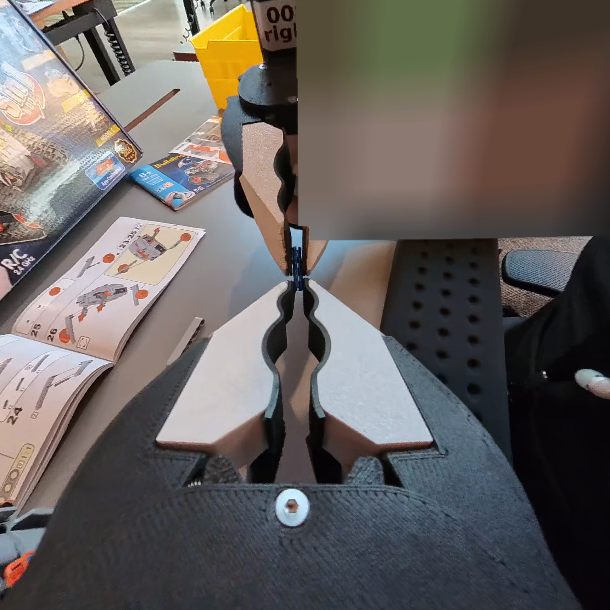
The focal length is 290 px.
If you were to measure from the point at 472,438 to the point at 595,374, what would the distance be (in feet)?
0.58

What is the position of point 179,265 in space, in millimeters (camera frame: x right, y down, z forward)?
(-143, -44, 324)

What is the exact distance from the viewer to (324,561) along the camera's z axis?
0.04 meters

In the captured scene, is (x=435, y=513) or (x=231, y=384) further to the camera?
(x=231, y=384)

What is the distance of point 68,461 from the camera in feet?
0.71

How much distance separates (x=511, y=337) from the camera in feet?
0.91

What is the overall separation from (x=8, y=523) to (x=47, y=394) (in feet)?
0.35

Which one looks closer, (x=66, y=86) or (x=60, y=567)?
(x=60, y=567)

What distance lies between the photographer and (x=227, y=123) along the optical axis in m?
0.18

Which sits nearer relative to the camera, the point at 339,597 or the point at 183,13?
the point at 339,597

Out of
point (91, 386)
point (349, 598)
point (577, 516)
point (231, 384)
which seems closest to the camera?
point (349, 598)

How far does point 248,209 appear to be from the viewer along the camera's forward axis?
0.20 m

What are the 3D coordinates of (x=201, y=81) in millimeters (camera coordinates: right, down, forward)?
(-227, -489, 631)

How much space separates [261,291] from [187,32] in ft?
14.45

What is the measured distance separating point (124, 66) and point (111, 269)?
2.44 m

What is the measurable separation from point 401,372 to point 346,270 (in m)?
0.24

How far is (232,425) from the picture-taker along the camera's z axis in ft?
0.22

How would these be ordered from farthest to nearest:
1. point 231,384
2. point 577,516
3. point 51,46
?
1. point 51,46
2. point 577,516
3. point 231,384

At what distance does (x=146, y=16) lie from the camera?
11.948 ft

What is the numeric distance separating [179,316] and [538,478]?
32.1cm

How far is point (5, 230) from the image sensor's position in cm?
28.6

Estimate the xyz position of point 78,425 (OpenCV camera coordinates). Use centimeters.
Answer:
(-18.5, 9.9, 23.0)

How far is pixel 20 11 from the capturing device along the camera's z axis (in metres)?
0.31
